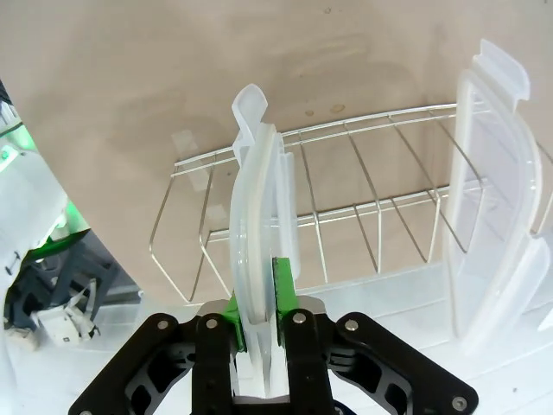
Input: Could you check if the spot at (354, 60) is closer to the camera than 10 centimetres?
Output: nope
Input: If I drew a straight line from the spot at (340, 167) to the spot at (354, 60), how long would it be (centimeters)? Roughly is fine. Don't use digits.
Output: nine centimetres
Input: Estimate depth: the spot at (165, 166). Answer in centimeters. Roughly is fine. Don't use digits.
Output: twenty-seven centimetres
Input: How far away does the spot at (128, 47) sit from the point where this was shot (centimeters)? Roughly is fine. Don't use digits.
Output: twenty centimetres
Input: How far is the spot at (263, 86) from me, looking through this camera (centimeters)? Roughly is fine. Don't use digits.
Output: twenty-three centimetres
